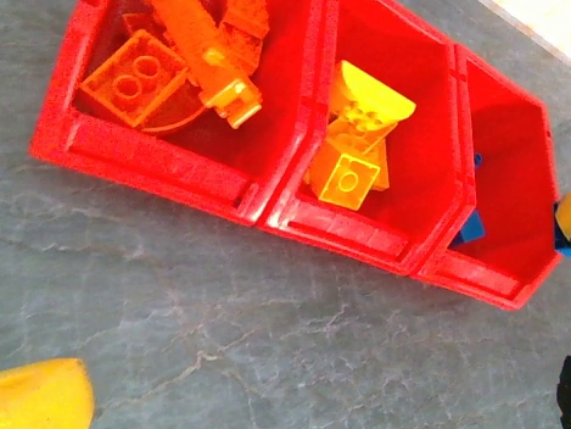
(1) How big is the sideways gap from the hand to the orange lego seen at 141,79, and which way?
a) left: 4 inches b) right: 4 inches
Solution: a
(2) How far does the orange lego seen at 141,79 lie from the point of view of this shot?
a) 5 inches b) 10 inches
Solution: b
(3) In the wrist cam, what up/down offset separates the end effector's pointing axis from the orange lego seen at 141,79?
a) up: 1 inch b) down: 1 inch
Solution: a
